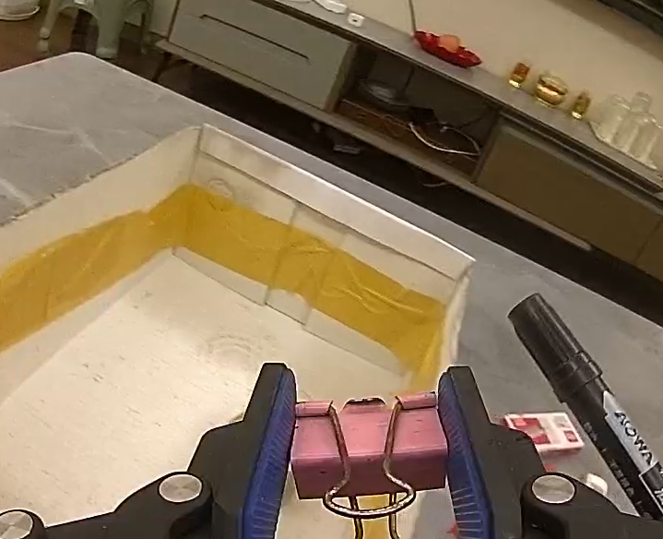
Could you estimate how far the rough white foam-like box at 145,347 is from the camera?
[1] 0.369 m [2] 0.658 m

1

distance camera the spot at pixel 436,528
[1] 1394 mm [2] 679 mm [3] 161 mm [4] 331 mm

4

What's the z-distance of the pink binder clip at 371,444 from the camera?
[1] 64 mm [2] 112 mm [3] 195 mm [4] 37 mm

2

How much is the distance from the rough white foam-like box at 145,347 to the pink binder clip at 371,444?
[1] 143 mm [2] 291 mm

2

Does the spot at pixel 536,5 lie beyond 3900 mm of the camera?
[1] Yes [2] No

2

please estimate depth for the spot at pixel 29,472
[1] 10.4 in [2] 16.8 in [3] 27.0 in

1

